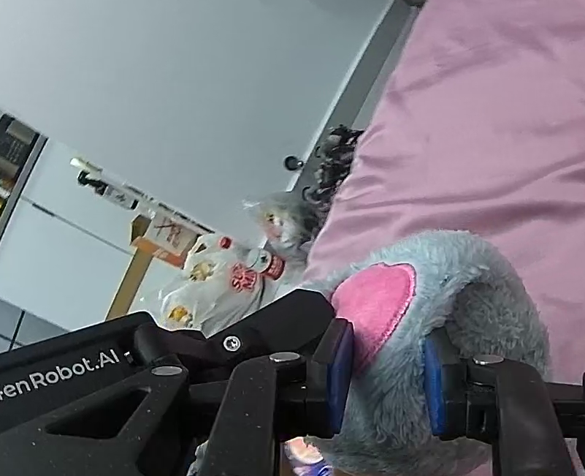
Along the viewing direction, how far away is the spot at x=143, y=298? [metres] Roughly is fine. 2.5m.
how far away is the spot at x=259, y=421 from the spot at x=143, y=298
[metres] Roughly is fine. 2.6m.
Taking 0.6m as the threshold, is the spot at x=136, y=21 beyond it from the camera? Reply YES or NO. YES.
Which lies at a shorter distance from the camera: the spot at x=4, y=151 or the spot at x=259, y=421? The spot at x=259, y=421.
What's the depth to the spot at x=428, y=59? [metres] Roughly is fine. 0.5m.
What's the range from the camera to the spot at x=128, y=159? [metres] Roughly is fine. 1.4m.
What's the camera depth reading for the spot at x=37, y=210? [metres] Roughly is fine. 2.4m.
